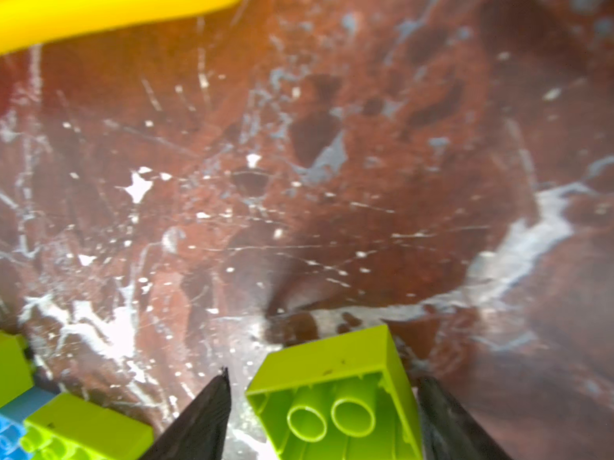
1. How far does the arm still need to advance before the fingertips are even with the lime green brick at pixel x=77, y=437?
18 millimetres
2. distance from fingertips to the lime green lego at pixel x=328, y=393?
11 millimetres
3. does the gripper need to shift right to line up with the lime green brick at pixel x=77, y=437
no
4. wrist camera: gripper needs up or down to point at the lime green brick at pixel x=77, y=437?
down
